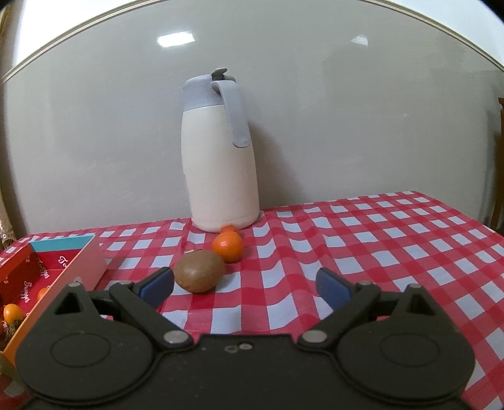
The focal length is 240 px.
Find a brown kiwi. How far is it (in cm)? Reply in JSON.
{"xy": [199, 275], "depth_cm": 24.2}
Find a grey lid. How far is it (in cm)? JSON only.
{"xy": [199, 96], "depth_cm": 33.3}
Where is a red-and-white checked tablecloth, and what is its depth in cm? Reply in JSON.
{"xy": [378, 237], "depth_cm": 32.3}
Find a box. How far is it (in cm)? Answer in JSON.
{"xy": [79, 268], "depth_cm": 23.5}
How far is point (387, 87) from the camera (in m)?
0.445
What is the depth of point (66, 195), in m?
0.503
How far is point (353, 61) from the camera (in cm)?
42.5
